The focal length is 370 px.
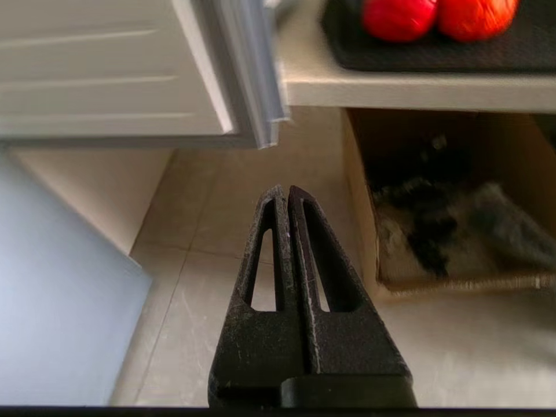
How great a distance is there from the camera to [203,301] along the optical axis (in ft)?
4.071

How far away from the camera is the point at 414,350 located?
3.509 feet

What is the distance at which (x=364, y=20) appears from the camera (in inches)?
18.89

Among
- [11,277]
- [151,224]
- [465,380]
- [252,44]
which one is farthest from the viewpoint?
[151,224]

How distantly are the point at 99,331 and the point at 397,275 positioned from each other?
2.874 ft

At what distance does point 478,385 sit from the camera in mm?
1016

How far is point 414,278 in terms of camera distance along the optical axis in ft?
3.740

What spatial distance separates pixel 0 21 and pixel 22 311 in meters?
0.622

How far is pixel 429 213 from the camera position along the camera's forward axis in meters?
1.232

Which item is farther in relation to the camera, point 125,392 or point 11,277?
point 125,392

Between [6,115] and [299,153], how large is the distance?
1116 mm

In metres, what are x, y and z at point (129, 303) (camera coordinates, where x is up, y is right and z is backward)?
(-0.289, -0.455, -1.121)

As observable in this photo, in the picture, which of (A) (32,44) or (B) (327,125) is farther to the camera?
(B) (327,125)

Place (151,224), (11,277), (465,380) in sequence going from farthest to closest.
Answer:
(151,224) → (465,380) → (11,277)

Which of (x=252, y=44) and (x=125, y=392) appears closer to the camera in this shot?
(x=252, y=44)

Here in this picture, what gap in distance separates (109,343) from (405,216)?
3.250 ft

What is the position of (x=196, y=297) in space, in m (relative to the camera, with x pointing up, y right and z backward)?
(-0.300, -0.275, -1.248)

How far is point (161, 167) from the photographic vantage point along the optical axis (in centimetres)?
135.6

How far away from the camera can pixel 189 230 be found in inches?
54.59

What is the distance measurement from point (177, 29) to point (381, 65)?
238 millimetres

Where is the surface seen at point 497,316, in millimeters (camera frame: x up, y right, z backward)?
(-306, 619, -1098)

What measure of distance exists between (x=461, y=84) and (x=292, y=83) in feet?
0.635

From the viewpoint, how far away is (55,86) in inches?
17.25
